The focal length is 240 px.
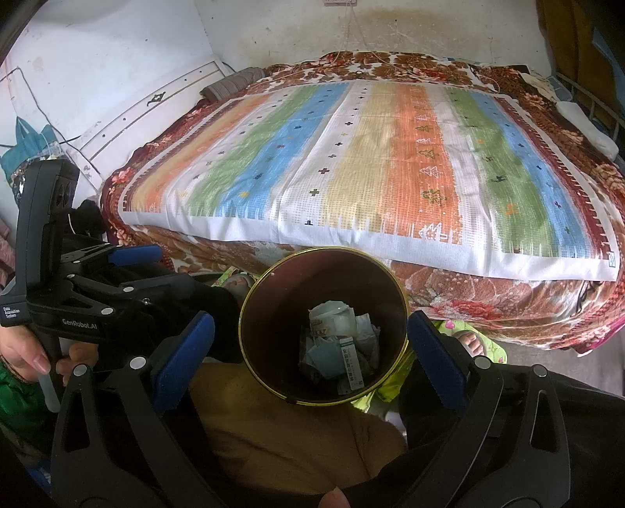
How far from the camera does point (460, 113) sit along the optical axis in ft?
1.751

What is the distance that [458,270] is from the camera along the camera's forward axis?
30.4cm

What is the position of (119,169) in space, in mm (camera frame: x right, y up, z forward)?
(-849, 350, 779)

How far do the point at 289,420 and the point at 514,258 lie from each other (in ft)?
1.352

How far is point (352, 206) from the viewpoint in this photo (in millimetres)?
363

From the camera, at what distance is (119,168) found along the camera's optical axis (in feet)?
2.780

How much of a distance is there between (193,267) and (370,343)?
743mm

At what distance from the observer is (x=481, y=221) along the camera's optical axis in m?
0.299

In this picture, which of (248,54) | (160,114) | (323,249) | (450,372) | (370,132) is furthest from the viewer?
(248,54)

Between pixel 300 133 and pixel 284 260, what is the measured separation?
36.5 cm

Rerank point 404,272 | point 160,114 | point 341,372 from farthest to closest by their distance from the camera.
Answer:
1. point 160,114
2. point 341,372
3. point 404,272

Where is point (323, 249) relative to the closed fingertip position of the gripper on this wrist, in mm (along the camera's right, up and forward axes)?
(21, 34, 260)

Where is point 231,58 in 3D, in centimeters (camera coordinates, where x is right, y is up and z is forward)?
(-55.9, 133.4, 124.3)

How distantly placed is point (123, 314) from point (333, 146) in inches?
19.47

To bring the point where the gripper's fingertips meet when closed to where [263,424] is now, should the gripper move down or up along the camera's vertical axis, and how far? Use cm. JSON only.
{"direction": "down", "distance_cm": 22.4}

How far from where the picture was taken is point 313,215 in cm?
38.3

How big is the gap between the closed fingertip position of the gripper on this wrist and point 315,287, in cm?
33.5

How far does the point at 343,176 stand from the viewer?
1.313ft

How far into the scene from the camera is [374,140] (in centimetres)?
48.0

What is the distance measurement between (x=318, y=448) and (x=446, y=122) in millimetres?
743

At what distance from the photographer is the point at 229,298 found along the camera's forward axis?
1.801ft

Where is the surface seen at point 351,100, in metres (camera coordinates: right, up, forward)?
(0.136, 0.483, 0.675)

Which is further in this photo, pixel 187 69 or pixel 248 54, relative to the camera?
pixel 248 54

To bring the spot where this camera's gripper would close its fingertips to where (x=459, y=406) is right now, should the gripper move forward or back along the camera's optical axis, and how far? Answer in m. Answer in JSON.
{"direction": "back", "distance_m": 0.072}

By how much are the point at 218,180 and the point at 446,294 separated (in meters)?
0.515

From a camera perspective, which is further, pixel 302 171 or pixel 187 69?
pixel 187 69
